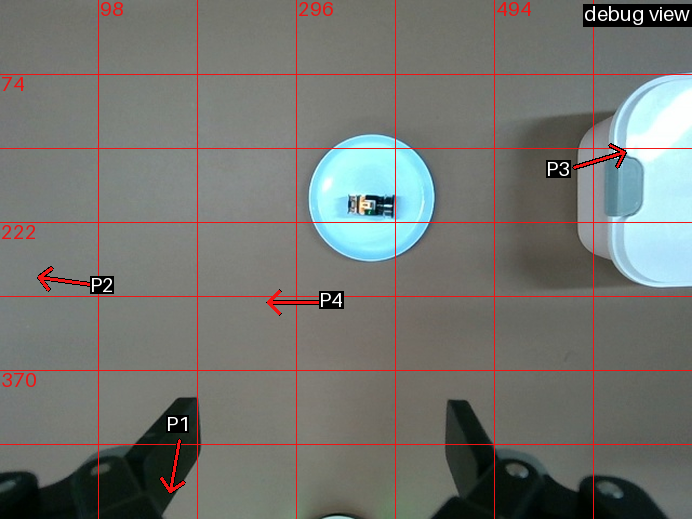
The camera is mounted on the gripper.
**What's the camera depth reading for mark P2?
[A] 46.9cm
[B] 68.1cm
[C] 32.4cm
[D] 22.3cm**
[B]

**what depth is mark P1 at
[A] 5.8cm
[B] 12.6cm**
[B]

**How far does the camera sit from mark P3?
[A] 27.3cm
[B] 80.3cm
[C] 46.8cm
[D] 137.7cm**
[C]

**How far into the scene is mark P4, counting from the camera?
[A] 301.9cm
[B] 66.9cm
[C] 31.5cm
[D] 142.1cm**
[B]

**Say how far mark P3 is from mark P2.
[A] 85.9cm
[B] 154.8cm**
[A]

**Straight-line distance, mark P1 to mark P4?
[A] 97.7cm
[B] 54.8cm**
[B]

